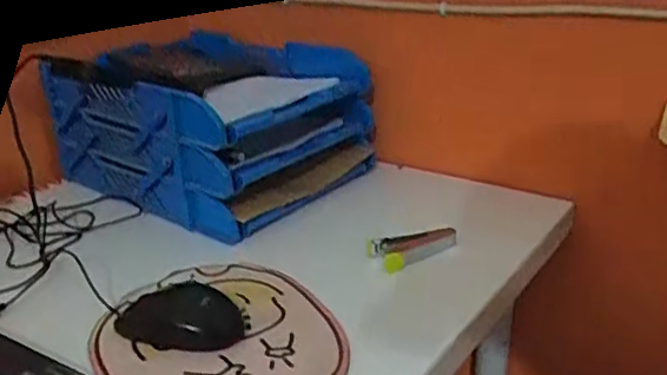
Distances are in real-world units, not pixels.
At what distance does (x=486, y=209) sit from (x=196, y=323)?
453 millimetres

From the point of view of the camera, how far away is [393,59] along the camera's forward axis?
3.203 ft

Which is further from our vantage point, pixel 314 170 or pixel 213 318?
pixel 314 170

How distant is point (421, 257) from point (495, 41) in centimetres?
24.6

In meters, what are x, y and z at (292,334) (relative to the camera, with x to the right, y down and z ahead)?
(-0.033, 0.119, 0.543)

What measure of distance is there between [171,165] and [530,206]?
0.437 metres

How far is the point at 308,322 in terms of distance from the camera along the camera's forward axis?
559mm

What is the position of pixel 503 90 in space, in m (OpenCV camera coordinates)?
(0.212, -0.121, 0.836)

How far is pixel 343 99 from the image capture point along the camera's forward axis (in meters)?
0.820

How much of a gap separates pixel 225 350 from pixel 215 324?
0.025m

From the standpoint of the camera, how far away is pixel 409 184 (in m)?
0.849

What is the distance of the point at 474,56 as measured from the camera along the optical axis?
31.57 inches

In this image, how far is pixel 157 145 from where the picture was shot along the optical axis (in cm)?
73.0

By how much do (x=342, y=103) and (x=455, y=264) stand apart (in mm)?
261

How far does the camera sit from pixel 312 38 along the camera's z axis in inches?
42.25

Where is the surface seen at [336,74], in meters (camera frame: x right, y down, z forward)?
(0.004, -0.145, 0.863)

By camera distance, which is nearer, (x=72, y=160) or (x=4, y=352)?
(x=4, y=352)

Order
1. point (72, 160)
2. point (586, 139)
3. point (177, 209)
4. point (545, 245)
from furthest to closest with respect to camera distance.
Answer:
point (586, 139) > point (72, 160) > point (177, 209) > point (545, 245)

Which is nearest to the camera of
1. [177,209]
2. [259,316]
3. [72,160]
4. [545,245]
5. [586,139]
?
[259,316]

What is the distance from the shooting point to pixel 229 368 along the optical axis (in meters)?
0.508

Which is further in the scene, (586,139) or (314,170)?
(586,139)

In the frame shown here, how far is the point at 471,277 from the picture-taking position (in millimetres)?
686

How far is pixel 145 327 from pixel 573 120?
0.624m
